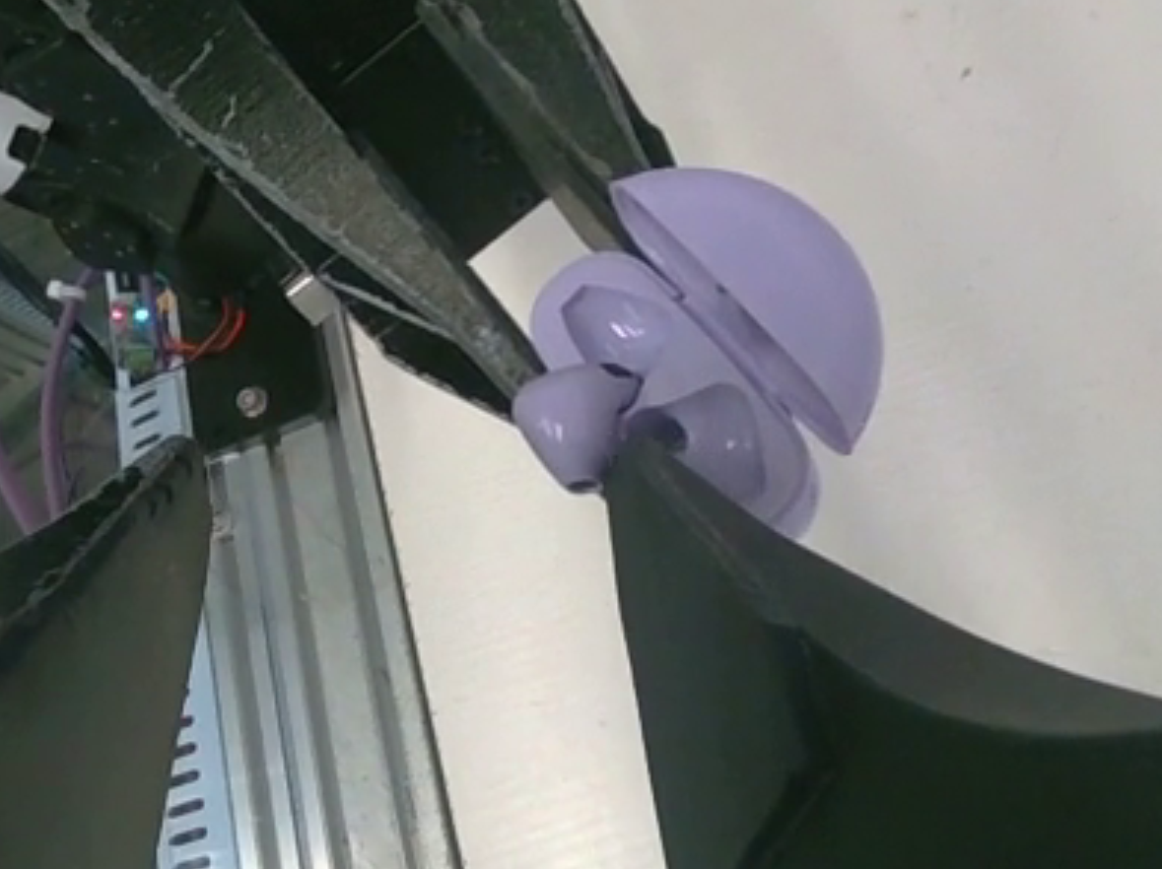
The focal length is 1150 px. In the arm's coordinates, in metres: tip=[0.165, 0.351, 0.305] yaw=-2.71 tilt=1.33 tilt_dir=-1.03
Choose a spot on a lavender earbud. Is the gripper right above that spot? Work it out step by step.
Lavender earbud: pixel (572, 409)
Spot straight below the gripper: (773, 693)
Offset right in the picture ≈ 0.020 m (measured in the arm's xy plane; from this camera angle, the point appears left of the landing spot)
Offset up in the picture ≈ 0.006 m
Picture right, in the arm's axes = (cos(yaw), sin(yaw)) = (cos(-2.71), sin(-2.71)) = (-0.908, -0.418)
Picture up, in the arm's axes = (-sin(yaw), cos(yaw)) = (0.418, -0.908)
Move = offset right × picture right + offset up × picture up = 0.020 × (-0.908, -0.418) + 0.006 × (0.418, -0.908) = (-0.016, -0.014) m
Goal = tip + move = (0.165, 0.351) + (-0.016, -0.014) = (0.149, 0.337) m
Distance to move = √((-0.016)² + (-0.014)²) = 0.021 m
Lined up (within 0.02 m)? 0.021 ≥ 0.02, so no
